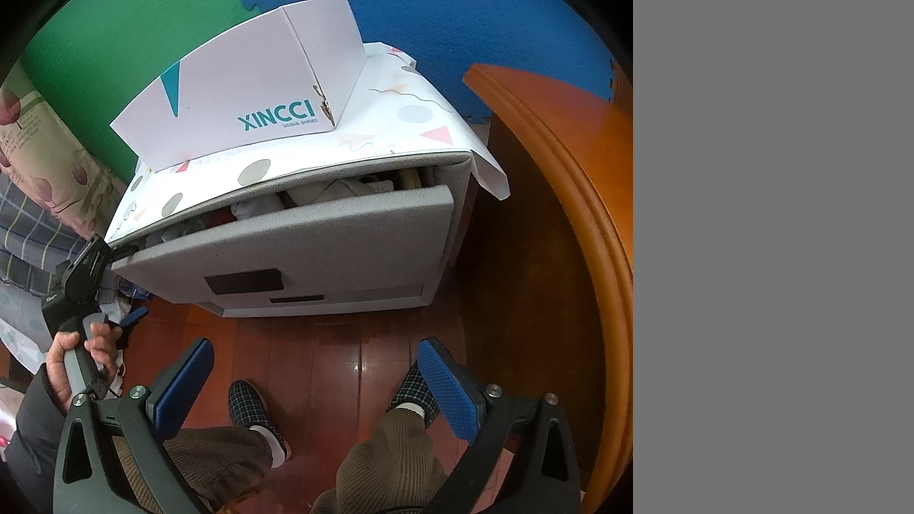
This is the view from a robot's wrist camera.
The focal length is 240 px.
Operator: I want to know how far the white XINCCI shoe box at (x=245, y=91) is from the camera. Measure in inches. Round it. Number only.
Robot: 6
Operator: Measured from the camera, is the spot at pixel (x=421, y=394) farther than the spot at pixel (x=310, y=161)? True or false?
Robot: true
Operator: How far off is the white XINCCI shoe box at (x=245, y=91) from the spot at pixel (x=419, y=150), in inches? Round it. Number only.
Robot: 6
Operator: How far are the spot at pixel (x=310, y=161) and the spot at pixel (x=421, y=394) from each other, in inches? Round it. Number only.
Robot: 17
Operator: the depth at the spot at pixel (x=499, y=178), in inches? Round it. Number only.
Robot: 6
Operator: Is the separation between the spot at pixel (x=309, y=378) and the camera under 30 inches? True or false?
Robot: true
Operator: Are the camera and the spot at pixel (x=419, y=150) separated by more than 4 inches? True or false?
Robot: true
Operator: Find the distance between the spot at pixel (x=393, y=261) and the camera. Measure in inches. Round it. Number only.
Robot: 10
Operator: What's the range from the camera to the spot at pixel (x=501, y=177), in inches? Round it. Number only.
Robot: 6
